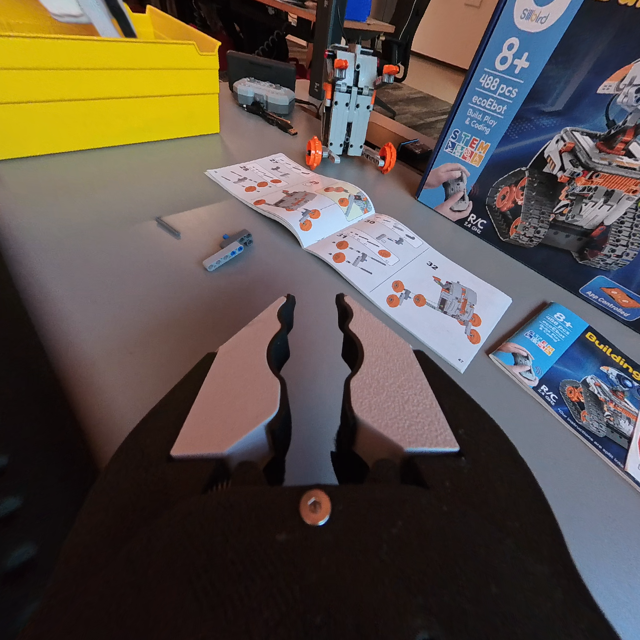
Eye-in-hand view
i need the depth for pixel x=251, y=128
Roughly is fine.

I'd say 0.45 metres.

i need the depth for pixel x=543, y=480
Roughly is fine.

I'd say 0.17 metres.

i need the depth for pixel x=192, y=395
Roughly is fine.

I'd say 0.08 metres.

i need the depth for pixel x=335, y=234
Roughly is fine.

I'd say 0.30 metres.

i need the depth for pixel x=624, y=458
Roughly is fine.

I'd say 0.19 metres.

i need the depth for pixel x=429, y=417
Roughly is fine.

I'd say 0.07 metres.

